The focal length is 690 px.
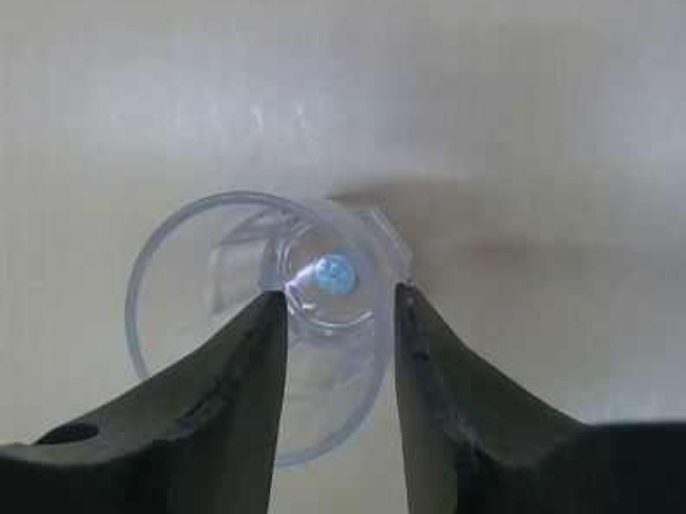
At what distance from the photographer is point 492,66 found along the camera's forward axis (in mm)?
196

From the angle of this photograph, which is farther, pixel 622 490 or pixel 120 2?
pixel 120 2

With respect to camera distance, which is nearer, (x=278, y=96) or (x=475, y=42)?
(x=475, y=42)

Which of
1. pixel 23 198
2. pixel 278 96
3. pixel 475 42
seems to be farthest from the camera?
pixel 23 198

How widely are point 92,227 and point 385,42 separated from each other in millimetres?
124

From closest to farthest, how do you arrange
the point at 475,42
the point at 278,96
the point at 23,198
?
the point at 475,42, the point at 278,96, the point at 23,198

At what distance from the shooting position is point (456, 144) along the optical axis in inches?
8.03

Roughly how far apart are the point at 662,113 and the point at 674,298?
53 mm

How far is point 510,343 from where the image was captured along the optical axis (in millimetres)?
210

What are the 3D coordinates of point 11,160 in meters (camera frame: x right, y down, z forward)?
(-0.122, -0.036, 0.253)

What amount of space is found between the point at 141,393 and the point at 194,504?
0.024m

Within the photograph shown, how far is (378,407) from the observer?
0.226 m

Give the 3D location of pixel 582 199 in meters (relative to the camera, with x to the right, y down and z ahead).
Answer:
(0.070, -0.017, 0.196)

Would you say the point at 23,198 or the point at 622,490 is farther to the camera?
the point at 23,198

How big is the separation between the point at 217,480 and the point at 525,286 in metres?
0.142

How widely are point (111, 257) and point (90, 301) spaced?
0.020m

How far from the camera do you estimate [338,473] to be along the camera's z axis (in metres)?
0.236

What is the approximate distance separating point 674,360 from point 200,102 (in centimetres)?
16.8

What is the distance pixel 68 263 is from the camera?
253mm

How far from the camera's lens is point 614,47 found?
0.610 ft

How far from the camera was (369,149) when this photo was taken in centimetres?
21.2

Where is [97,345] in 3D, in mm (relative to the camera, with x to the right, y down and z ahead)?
(-90, 32, 256)

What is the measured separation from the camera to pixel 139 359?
24.6 cm
